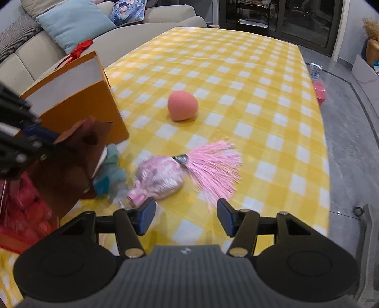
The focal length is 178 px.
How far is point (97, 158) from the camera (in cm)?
17.1
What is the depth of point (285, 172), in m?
0.229
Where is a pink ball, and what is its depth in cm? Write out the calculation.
Location: (182, 106)
Edges: (167, 108), (198, 102)
Apparent size = √((198 − 167)² + (108 − 102)²) = 32 px
Real size ≈ 5.2 cm
Distance = focal length × real size / apparent size = 178 × 5.2 / 32 = 28.9 cm
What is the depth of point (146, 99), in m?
0.353
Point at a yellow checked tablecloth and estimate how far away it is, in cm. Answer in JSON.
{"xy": [260, 95], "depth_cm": 33.6}
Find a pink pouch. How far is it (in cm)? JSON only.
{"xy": [161, 177], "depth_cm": 21.0}
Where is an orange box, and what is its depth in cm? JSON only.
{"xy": [78, 95], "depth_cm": 19.1}
